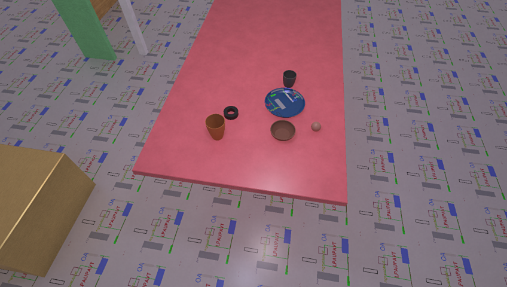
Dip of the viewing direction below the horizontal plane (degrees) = 55°
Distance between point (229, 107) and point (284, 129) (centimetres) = 24 cm
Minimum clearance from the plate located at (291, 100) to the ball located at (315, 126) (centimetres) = 7 cm
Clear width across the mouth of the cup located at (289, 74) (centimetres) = 5 cm
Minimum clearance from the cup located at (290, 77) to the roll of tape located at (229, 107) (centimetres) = 24 cm
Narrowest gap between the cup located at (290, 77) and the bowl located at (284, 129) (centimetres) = 20 cm
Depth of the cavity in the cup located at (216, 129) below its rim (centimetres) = 8 cm
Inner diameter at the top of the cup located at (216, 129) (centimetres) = 7 cm
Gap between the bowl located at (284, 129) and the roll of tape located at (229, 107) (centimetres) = 15 cm
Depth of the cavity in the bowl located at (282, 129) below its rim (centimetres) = 3 cm
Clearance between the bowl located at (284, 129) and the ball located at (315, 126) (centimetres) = 7 cm
